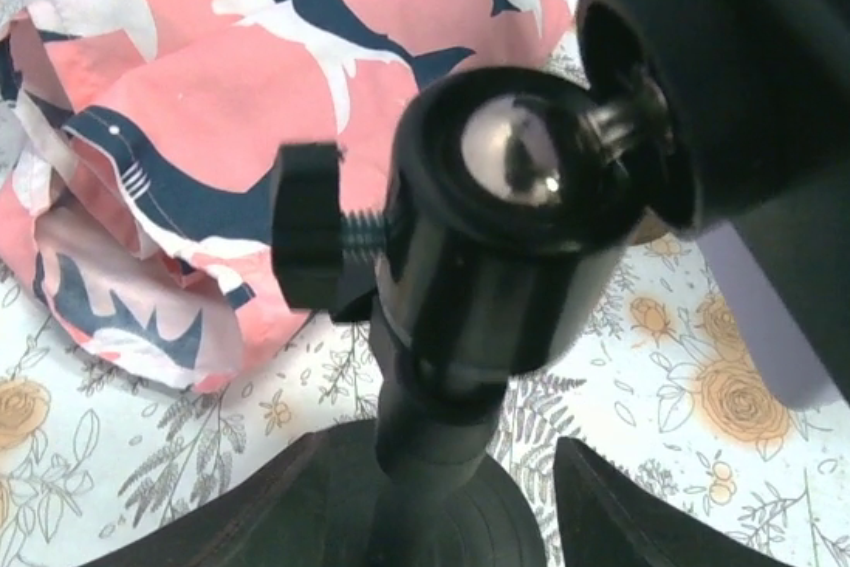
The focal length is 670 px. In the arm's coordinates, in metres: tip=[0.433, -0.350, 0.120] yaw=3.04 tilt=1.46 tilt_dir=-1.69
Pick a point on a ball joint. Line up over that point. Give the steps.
Ball joint: pixel (516, 149)
Going straight down, the gripper lands at: (445, 448)
Error right in the image ≈ 0.000 m
Error up in the image ≈ -0.005 m, ignoring height (the point only appears above the landing spot because of the viewpoint)
Image right, in the arm's axes = (cos(yaw), sin(yaw)) = (cos(3.04), sin(3.04)) = (-0.995, 0.101)
Image up, in the arm's axes = (-sin(yaw), cos(yaw)) = (-0.101, -0.995)
Move = error right × image right + error up × image up = 0.000 × (-0.995, 0.101) + (-0.005) × (-0.101, -0.995) = (0.001, 0.005) m
Target = tip + move = (0.433, -0.350) + (0.001, 0.005) = (0.434, -0.345) m
Length of the move = √(0.001² + 0.005²) = 0.005 m
Lined up before the move (within 0.02 m)? 0.005 < 0.02, so yes
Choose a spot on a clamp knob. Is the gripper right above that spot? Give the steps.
Clamp knob: pixel (307, 219)
Going straight down, the gripper lands at: (445, 448)
Error right in the image ≈ -0.025 m
Error up in the image ≈ -0.004 m
Image right, in the arm's axes = (cos(yaw), sin(yaw)) = (cos(3.04), sin(3.04)) = (-0.995, 0.101)
Image up, in the arm's axes = (-sin(yaw), cos(yaw)) = (-0.101, -0.995)
Move = error right × image right + error up × image up = -0.025 × (-0.995, 0.101) + (-0.004) × (-0.101, -0.995) = (0.025, 0.001) m
Target = tip + move = (0.433, -0.350) + (0.025, 0.001) = (0.458, -0.349) m
Length of the move = √(0.025² + 0.001²) = 0.025 m
Lined up (within 0.02 m)? 0.025 ≥ 0.02, so no
